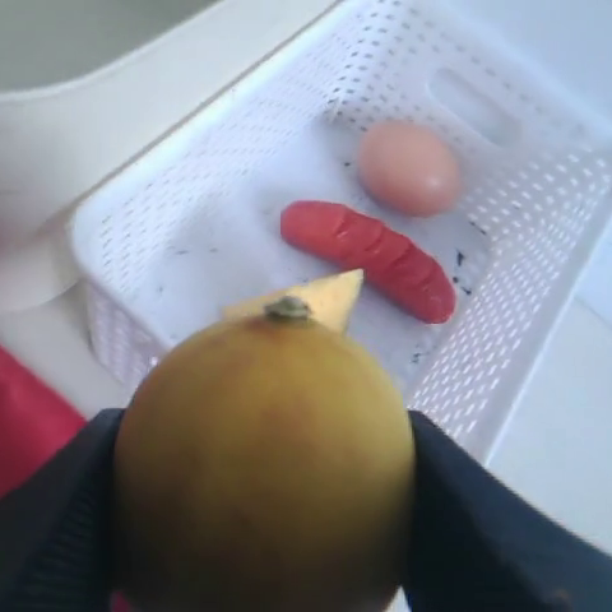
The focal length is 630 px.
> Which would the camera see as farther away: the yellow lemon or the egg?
The egg
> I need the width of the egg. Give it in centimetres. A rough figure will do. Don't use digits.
Five centimetres
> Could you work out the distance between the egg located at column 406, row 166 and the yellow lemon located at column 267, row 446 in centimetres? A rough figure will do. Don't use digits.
Twenty-five centimetres
